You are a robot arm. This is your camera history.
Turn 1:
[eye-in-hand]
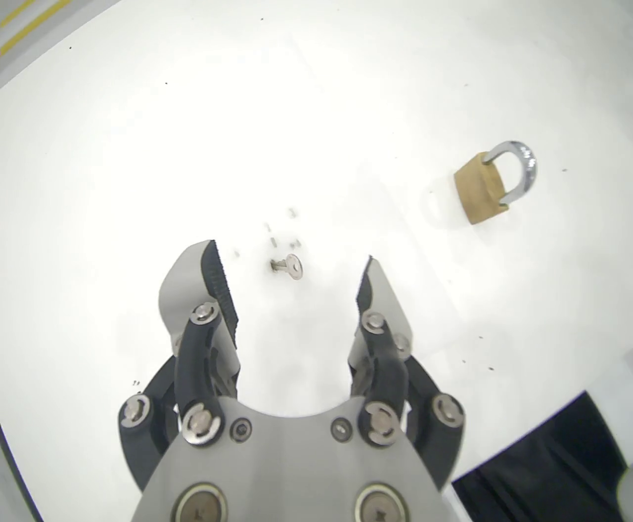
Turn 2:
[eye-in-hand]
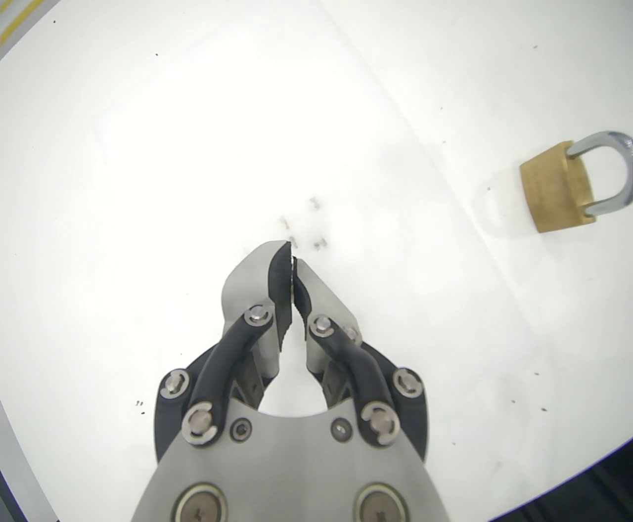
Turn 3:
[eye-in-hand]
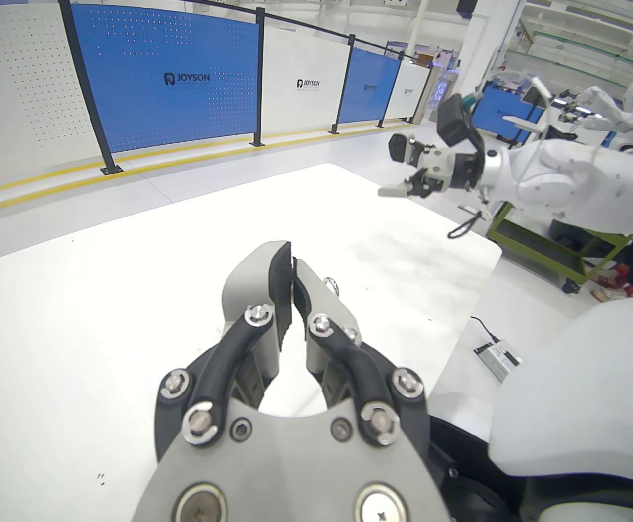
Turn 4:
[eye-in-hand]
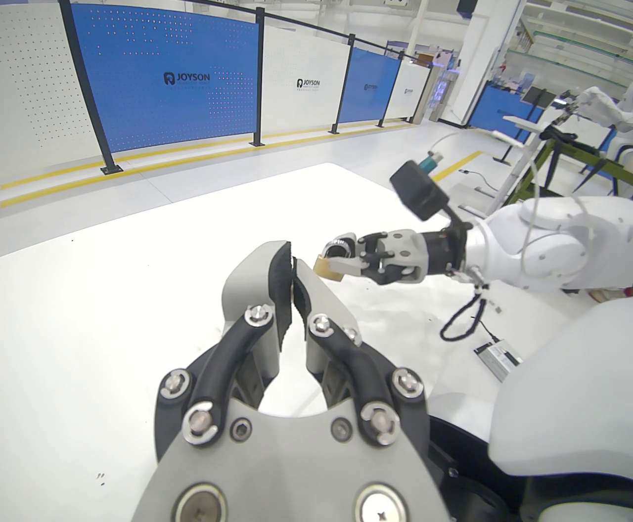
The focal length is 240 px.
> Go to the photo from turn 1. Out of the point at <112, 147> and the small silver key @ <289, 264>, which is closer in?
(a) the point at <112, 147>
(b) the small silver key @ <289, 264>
b
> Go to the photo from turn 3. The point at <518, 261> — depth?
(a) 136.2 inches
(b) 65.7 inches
b
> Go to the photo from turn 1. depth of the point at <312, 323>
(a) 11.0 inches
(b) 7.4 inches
b
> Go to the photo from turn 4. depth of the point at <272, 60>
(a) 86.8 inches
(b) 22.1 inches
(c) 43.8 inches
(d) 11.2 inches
a
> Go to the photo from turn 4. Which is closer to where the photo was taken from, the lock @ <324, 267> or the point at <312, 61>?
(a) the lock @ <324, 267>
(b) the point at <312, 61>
a
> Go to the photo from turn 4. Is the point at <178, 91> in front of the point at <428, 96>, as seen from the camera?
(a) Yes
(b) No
a
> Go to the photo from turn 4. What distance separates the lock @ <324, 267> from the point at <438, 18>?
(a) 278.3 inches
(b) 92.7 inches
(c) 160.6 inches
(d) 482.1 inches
a
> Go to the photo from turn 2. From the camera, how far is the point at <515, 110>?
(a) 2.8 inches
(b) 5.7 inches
b
